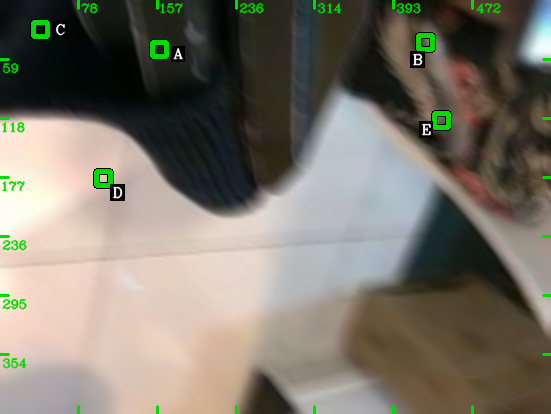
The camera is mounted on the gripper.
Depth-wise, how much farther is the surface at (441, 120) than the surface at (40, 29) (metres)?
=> 0.616m.
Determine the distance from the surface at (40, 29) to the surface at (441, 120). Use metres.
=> 0.648m.
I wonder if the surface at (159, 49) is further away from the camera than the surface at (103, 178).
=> No.
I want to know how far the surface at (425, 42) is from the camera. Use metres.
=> 0.700m.
